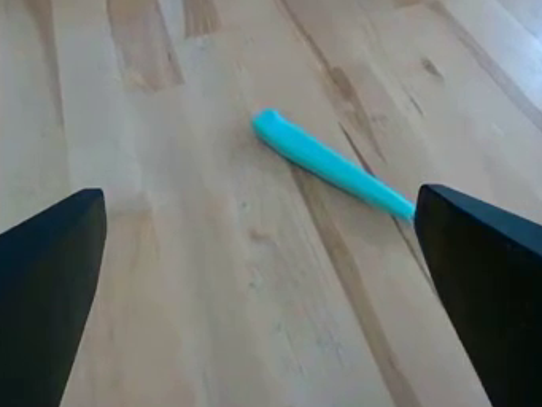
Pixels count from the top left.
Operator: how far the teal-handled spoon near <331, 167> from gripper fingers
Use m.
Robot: around 0.203 meters
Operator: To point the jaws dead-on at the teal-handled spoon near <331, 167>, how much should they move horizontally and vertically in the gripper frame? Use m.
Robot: right by 0.052 meters, down by 0.074 meters
